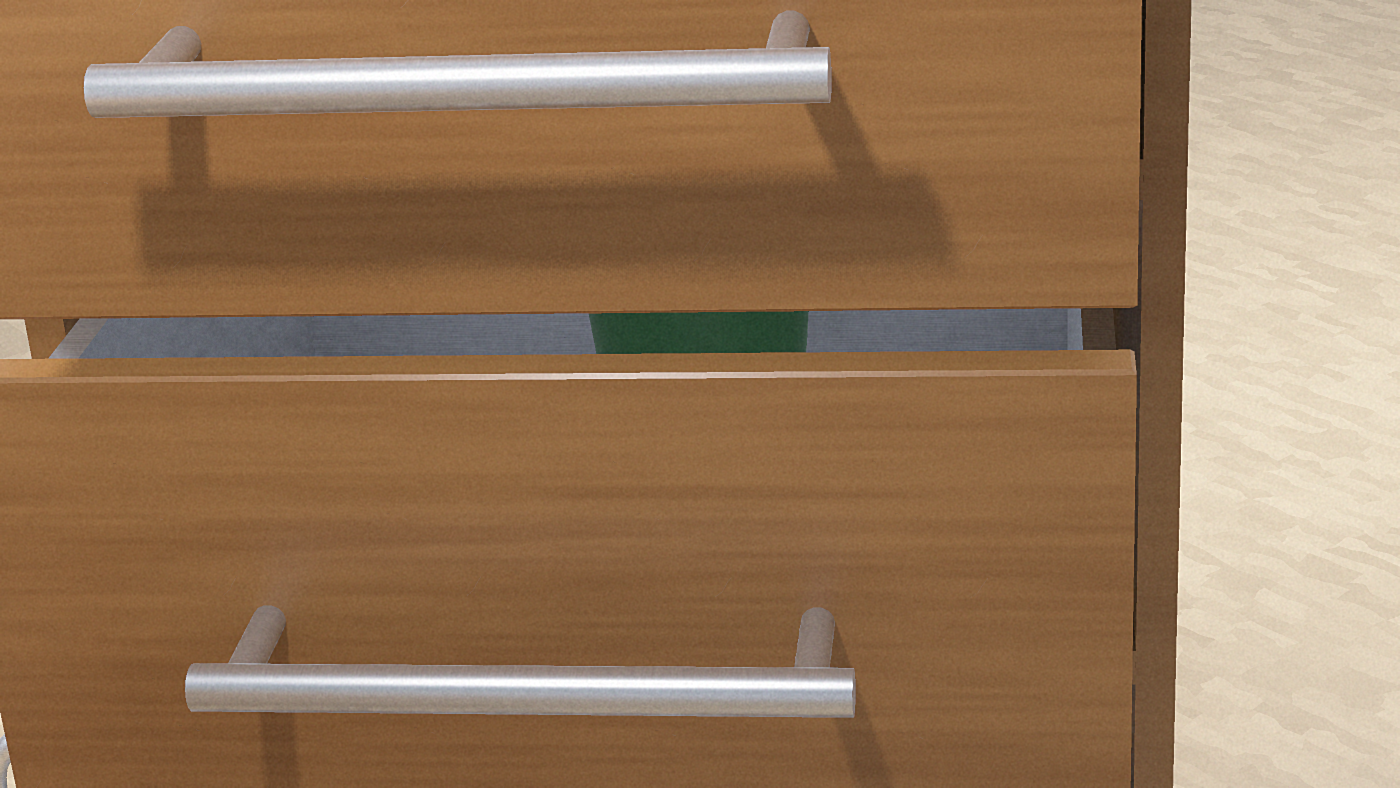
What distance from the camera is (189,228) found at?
569 mm

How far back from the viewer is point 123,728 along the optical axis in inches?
24.77

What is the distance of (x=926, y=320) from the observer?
0.847 m

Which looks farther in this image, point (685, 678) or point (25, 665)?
point (25, 665)

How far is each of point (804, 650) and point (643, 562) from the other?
44 mm

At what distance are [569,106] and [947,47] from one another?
3.20 inches

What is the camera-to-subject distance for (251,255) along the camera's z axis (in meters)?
0.571

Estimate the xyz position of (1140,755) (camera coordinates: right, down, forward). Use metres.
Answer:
(0.122, 0.100, 0.712)

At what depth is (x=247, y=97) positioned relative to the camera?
1.692ft

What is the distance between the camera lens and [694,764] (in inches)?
24.22

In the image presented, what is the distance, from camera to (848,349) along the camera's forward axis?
855mm

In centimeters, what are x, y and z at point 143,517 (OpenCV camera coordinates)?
(-13.1, 2.9, 60.2)

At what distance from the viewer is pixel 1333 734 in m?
1.176

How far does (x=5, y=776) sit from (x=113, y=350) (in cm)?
48.2

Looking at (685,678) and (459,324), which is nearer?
(685,678)

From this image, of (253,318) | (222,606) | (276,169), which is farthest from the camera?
(253,318)

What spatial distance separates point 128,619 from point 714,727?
143 mm

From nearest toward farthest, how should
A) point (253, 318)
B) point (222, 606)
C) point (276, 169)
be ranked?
point (276, 169)
point (222, 606)
point (253, 318)

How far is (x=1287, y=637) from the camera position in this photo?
1253mm

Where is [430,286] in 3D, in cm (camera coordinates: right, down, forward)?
(-6.0, -2.4, 56.9)

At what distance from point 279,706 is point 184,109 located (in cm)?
14.1

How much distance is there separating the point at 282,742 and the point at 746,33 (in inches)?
8.47
